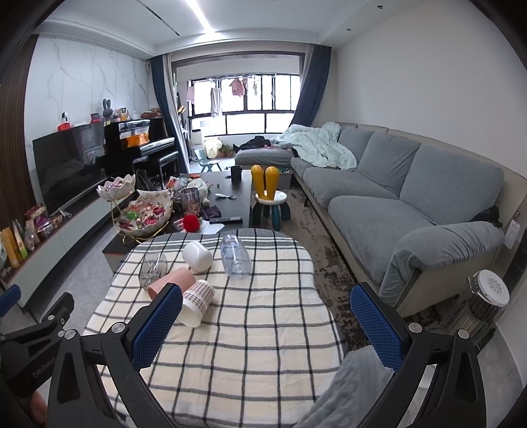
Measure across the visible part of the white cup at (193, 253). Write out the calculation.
True span ≈ 8.7 cm
Endpoints: (185, 245), (208, 269)
Span in the image = √((208 − 185)² + (269 − 245)²) = 33 px
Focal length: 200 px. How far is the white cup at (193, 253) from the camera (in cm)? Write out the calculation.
Depth = focal length × true span ÷ span in the image = 200 × 8.7 ÷ 33 = 52.7 cm
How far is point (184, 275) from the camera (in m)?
0.429
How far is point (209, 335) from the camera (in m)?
0.352
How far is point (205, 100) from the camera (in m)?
3.713
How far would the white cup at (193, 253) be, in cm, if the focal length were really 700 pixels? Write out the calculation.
Depth = focal length × true span ÷ span in the image = 700 × 8.7 ÷ 33 = 184.5 cm
